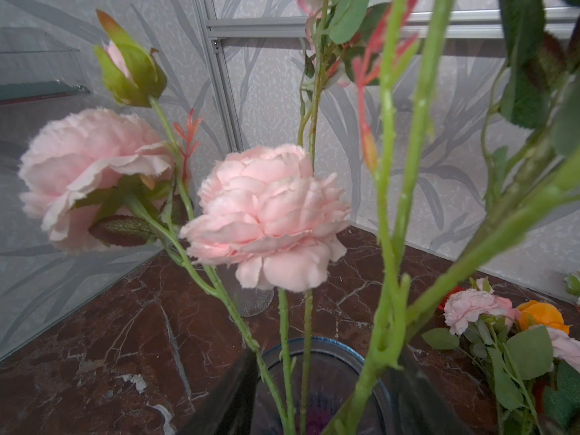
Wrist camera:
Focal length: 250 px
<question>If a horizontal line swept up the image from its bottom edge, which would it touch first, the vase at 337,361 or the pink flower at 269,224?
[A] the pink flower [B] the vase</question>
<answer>B</answer>
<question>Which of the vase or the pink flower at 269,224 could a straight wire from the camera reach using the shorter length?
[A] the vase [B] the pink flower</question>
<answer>B</answer>
